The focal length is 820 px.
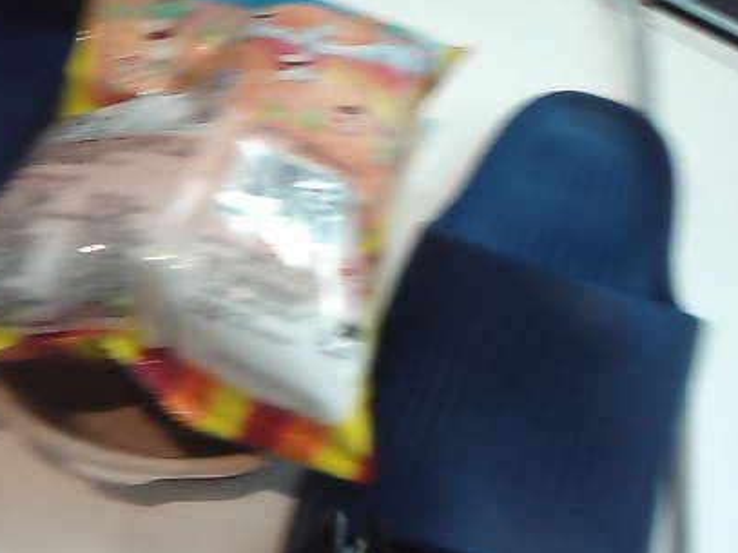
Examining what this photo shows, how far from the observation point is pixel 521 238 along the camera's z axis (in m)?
0.320

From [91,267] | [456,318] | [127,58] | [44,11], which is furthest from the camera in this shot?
[44,11]

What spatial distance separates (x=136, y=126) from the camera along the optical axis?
9.60 inches

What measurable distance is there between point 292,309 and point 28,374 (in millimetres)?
106

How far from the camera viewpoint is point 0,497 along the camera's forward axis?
27.9 centimetres

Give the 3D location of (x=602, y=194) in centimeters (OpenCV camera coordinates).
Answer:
(9.7, -3.4, 33.7)

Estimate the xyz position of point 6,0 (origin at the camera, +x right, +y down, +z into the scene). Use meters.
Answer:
(-0.165, -0.126, 0.381)

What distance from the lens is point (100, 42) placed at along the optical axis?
11.03 inches

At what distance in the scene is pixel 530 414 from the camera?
0.776 ft

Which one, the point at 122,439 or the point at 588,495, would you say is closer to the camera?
the point at 588,495

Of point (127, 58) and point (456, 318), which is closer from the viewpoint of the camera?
point (456, 318)

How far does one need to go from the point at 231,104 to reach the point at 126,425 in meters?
0.120

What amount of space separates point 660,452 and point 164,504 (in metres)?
0.158

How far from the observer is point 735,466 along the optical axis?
0.303 metres

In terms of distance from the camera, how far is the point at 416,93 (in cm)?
28.3

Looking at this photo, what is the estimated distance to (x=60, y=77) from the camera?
0.351 meters

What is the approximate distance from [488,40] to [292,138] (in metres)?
0.234

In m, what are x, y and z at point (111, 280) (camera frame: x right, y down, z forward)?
(-0.065, 0.001, 0.215)

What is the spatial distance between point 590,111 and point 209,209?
20.5 cm

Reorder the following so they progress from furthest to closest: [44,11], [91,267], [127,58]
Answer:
[44,11] → [127,58] → [91,267]

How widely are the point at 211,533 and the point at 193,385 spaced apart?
0.246 ft

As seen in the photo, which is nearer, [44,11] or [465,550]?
[465,550]

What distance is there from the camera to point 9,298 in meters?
0.219
